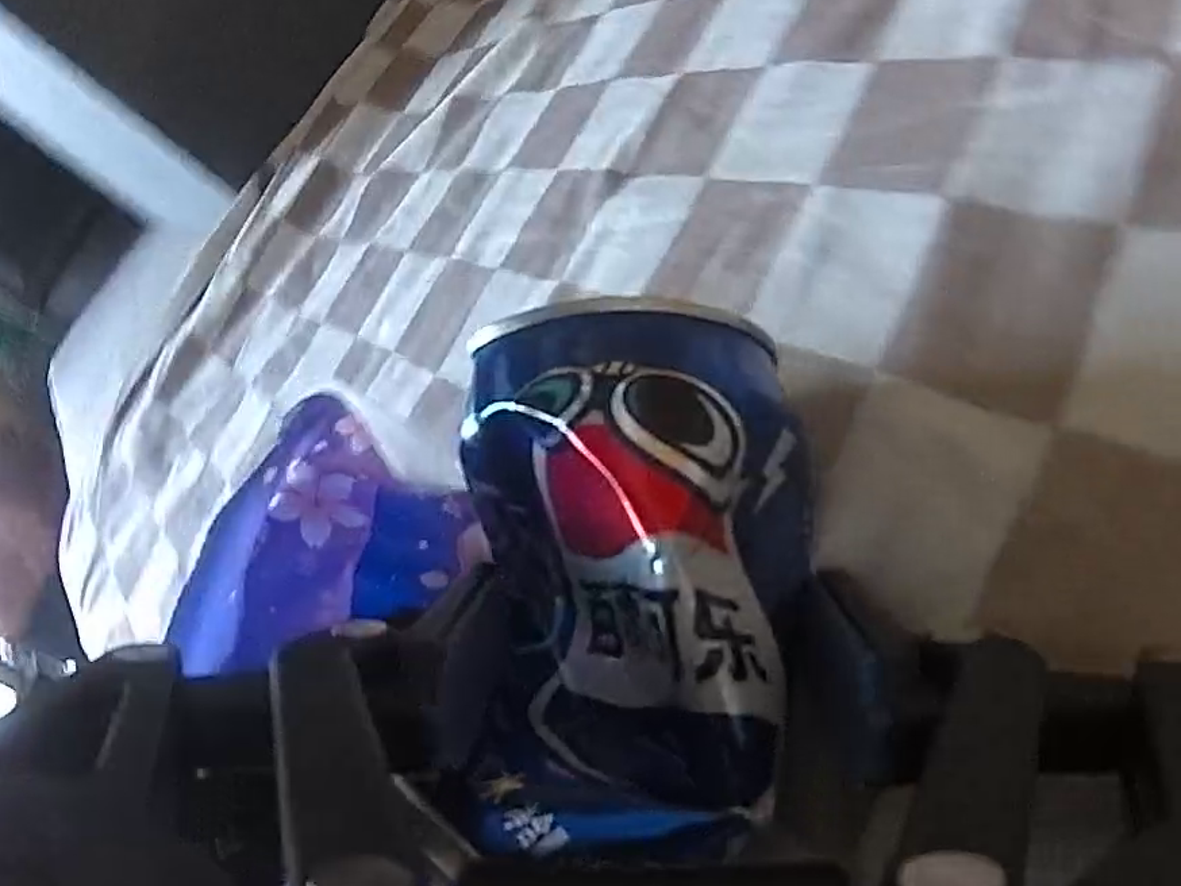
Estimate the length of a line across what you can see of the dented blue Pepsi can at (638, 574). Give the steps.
Real size ≈ 4.0 cm
Edge pixels: (499, 578), (811, 570)
Apparent size = sqrt((811 - 499)^2 + (578 - 570)^2) = 312 px
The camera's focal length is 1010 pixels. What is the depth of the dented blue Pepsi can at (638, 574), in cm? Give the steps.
Distance = focal length * real size / apparent size = 1010 * 4.0 / 312 = 12.9 cm
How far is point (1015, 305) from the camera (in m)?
0.163
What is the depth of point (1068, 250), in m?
0.161
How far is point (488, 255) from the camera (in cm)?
31.8
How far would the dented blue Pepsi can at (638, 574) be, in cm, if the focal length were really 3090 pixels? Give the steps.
Distance = focal length * real size / apparent size = 3090 * 4.0 / 312 = 39.6 cm
